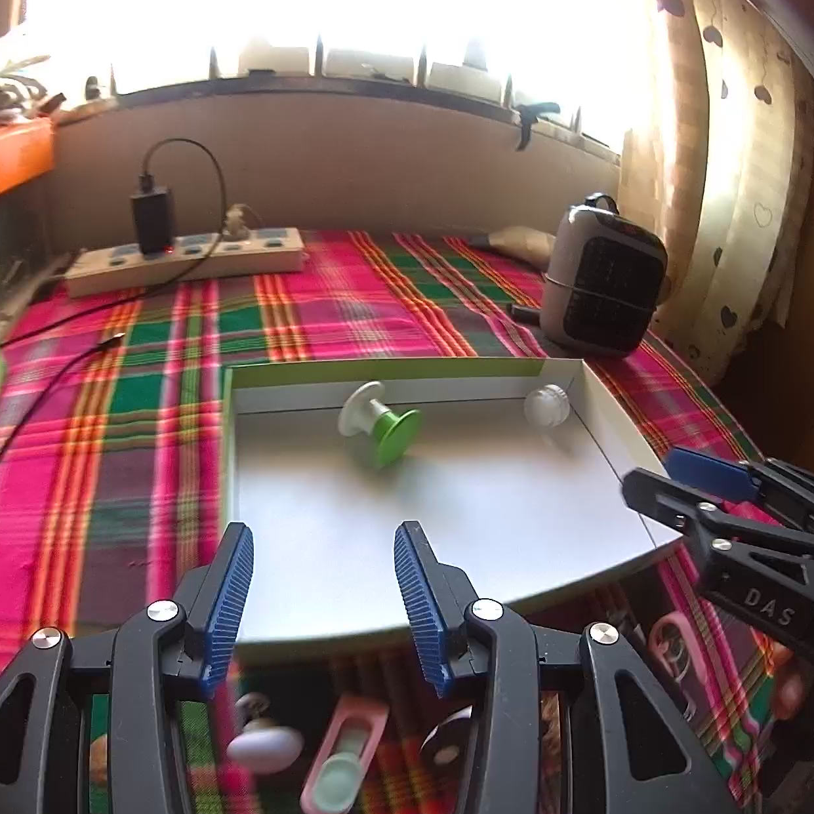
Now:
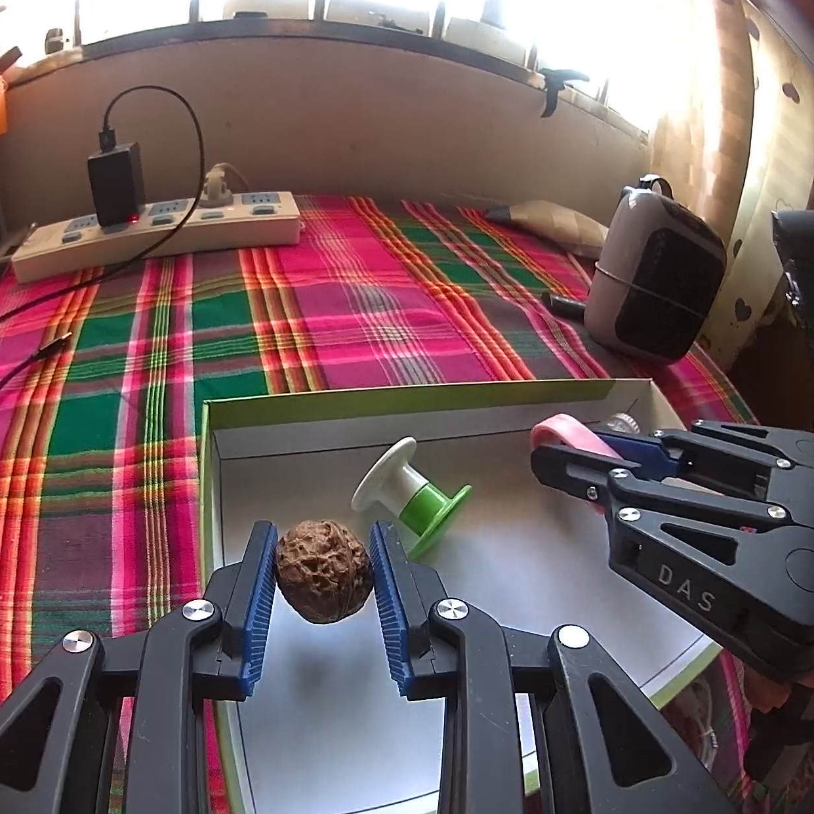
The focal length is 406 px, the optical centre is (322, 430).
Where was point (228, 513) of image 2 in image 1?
[243, 449]
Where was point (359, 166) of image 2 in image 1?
[357, 205]
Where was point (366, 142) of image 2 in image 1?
[362, 183]
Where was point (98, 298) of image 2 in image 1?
[142, 310]
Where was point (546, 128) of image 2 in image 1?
[521, 160]
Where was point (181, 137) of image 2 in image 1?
[205, 180]
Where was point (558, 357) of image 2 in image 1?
[510, 351]
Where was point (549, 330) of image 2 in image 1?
[507, 332]
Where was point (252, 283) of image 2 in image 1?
[264, 300]
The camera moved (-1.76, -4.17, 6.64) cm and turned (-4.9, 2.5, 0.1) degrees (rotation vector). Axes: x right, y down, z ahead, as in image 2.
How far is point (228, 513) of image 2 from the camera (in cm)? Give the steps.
Same point in image 1: (243, 449)
Lens distortion: small
With the camera's turn undone = (243, 449) rotated by (4.9, -2.5, -0.1) degrees = (224, 414)
Shift in y = 414 - 513 = -99 px
Pixels from centre = 414 - 430 = -16 px
Depth = (focal length × move down - pixels from centre × move ahead) / shift = (406 × (-4.17) - (-16) × 6.64) / (-99) = (-1693.02 - (-106.24)) / (-99) = -1586.78 / (-99) = 16.0 cm
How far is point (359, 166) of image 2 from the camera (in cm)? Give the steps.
Same point in image 1: (357, 205)
Lens distortion: too large to triangulate
Depth ≈ 40.5 cm
